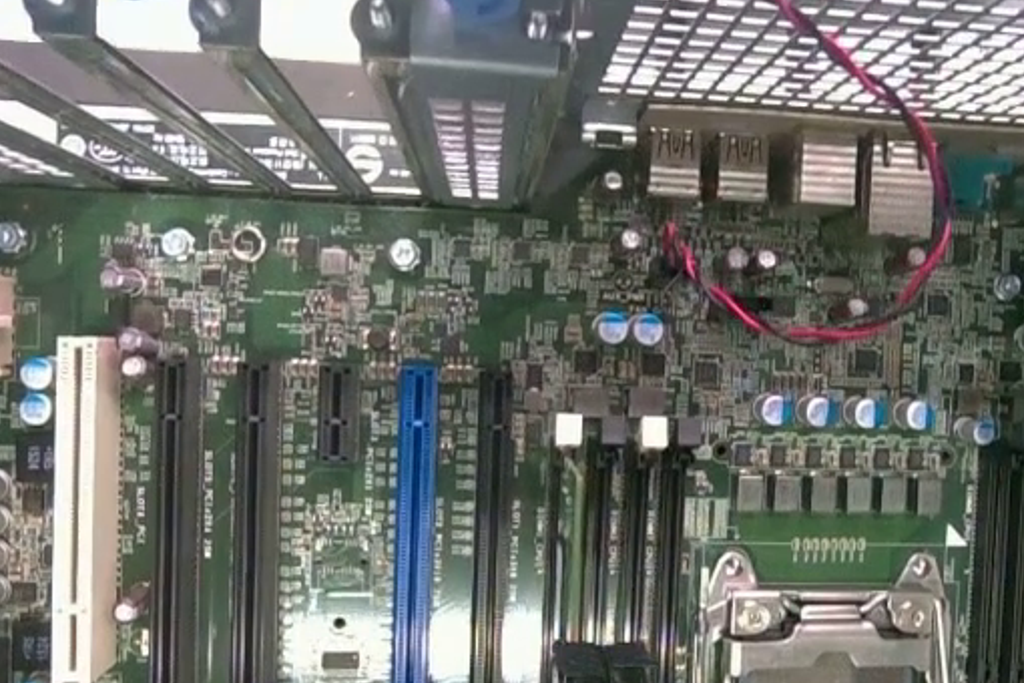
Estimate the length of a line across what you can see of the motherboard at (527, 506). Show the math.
Physical size ≈ 26.9 cm
Endpoints: (11, 517), (976, 498)
Size in the image = sqrt((976 - 11)^2 + (517 - 498)^2) = 965 px
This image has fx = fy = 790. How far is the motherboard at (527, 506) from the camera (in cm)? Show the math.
Distance from the camera = focal length * physical size / size in the image = 790 * 26.9 / 965 = 22.0 cm
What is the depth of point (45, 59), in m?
0.114
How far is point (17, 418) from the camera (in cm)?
20.5
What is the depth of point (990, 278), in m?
0.230
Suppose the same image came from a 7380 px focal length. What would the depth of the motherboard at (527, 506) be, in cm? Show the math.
Distance from the camera = focal length * physical size / size in the image = 7380 * 26.9 / 965 = 205.7 cm
